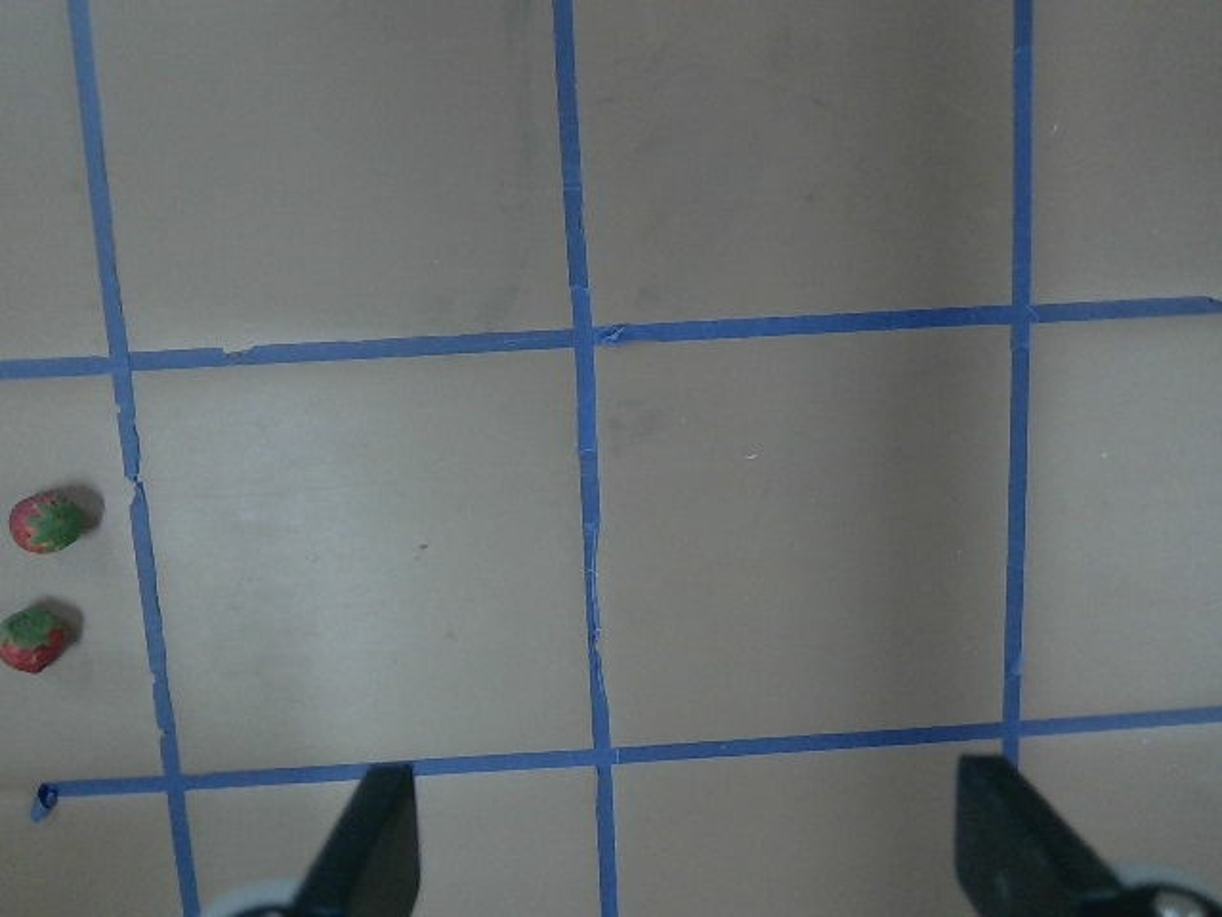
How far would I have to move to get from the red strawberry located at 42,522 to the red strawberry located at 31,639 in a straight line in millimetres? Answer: 67 mm.
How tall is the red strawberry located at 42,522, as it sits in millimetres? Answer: 30 mm.
